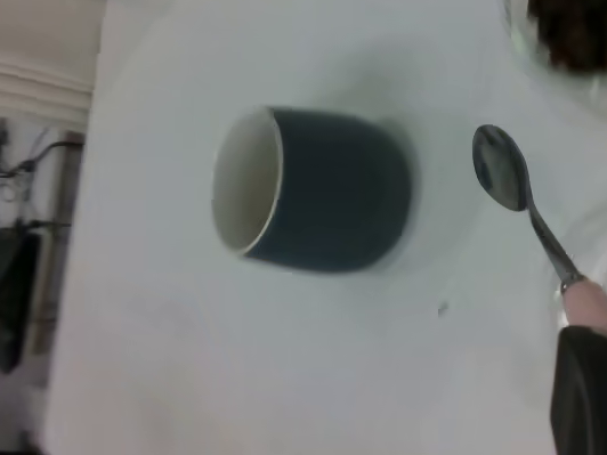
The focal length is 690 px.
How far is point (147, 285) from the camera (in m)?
0.69
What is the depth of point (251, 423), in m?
0.50
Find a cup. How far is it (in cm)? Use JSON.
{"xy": [313, 186], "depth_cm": 35.1}
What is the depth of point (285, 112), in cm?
36.5
